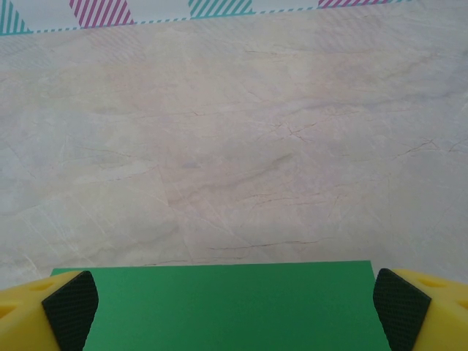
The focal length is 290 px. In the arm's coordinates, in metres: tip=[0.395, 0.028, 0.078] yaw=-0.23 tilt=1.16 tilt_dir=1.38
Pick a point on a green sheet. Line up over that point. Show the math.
Green sheet: pixel (283, 306)
Spot straight below the gripper: (249, 332)
Gap right in the image: about 0.019 m
Gap up in the image: about 0.013 m
Image right, in the arm's axes = (cos(yaw), sin(yaw)) = (cos(-0.23), sin(-0.23)) = (0.974, -0.228)
Image up, in the arm's axes = (-sin(yaw), cos(yaw)) = (0.228, 0.974)
Move = gap right * image right + gap up * image up = 0.019 * (0.974, -0.228) + 0.013 * (0.228, 0.974) = (0.021, 0.008) m
Target = tip + move = (0.395, 0.028) + (0.021, 0.008) = (0.416, 0.036) m
Distance to move = sqrt(0.021^2 + 0.008^2) = 0.022 m
Already lined up (within 0.02 m)? 0.022 >= 0.02, so no
